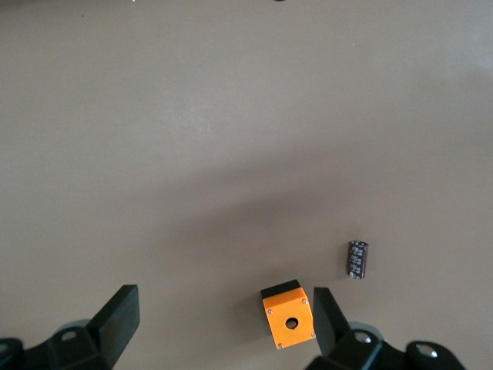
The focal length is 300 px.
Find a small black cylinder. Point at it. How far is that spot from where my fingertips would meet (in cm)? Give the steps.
Where the fingertips would meet: at (228, 294), depth ~ 16.4 cm
Small black cylinder: at (357, 258), depth ~ 52.1 cm
Ahead = object depth - fingertip depth = 52.1 - 16.4 = 35.7 cm
Right of the fingertips ~ 20.3 cm
Down from the fingertips ~ 6.7 cm
Distance = sqrt(ahead**2 + right**2 + down**2) = sqrt(35.7**2 + 20.3**2 + 6.7**2) = 41.6 cm
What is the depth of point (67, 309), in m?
0.52
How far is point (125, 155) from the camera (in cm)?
48.2
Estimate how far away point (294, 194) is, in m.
0.52
